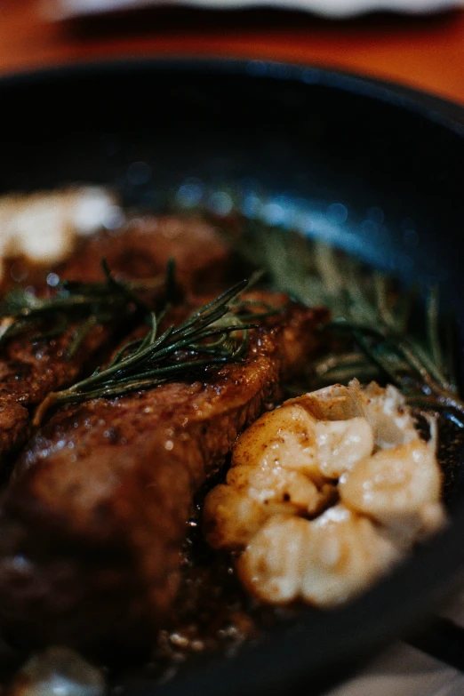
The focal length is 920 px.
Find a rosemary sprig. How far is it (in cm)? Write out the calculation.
Location: (361, 317)
Endpoints: (245, 221), (462, 401)
Span in pixels = sqrt((462 - 245)**2 + (401 - 221)**2) = 282 px
Physical span ~ 7.4 cm
Depth = focal length * physical span / span in pixels = 920 * 7.4 / 282 = 24.1 cm
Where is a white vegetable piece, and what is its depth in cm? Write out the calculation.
Location: (326, 495)
Endpoints: (237, 563), (431, 419)
Span in pixels = sqrt((431 - 237)**2 + (563 - 419)**2) = 242 px
Physical span ~ 5.0 cm
Depth = focal length * physical span / span in pixels = 920 * 5.0 / 242 = 19.0 cm
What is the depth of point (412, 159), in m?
0.273
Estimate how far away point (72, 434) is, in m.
0.194
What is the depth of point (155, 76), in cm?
30.9
